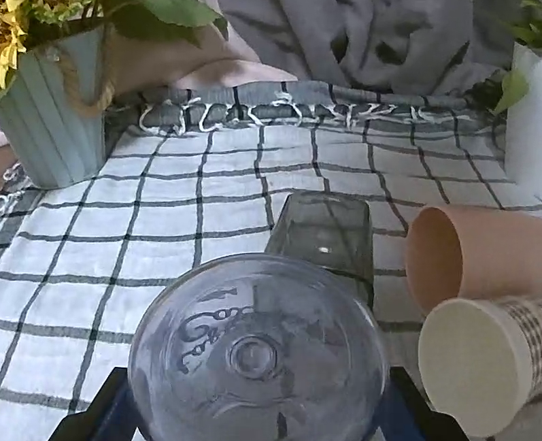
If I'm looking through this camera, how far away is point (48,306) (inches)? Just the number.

10.5

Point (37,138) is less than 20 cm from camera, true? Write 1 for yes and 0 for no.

0

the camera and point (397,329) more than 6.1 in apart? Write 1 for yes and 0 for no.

1

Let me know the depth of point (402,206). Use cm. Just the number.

36.9

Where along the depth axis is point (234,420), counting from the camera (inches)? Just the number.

3.4

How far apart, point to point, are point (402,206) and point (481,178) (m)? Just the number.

0.127

